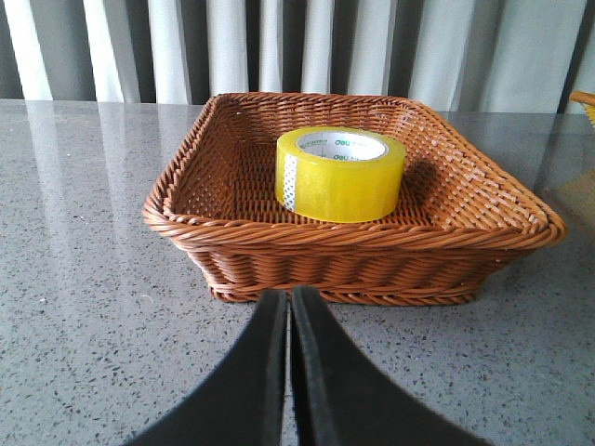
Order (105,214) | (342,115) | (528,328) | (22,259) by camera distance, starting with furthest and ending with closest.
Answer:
1. (342,115)
2. (105,214)
3. (22,259)
4. (528,328)

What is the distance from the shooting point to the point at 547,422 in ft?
0.725

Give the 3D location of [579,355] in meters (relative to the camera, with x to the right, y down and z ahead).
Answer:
(0.161, 0.088, 0.262)

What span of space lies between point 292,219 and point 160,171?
0.594 feet

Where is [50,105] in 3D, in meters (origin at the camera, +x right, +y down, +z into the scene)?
(-0.378, -0.148, 0.702)

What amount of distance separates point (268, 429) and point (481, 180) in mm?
315

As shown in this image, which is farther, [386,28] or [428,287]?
[386,28]

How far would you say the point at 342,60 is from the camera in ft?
2.454

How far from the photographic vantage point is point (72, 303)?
285 mm

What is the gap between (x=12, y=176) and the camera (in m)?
0.459

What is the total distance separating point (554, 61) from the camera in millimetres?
733

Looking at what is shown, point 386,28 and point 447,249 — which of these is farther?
point 386,28

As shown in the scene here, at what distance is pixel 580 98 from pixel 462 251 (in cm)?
45.6

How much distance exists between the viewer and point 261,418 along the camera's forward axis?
63mm

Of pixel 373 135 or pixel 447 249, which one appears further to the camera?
pixel 373 135

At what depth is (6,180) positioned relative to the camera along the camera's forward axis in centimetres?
45.0

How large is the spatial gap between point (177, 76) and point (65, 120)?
17.7 centimetres

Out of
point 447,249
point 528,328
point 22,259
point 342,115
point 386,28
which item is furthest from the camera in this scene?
point 386,28

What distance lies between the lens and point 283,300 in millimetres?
103

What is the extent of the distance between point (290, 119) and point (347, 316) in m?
0.300

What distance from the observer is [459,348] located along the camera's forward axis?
0.264m

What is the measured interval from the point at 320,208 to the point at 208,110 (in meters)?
0.172

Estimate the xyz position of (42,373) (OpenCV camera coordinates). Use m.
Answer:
(-0.131, 0.088, 0.235)
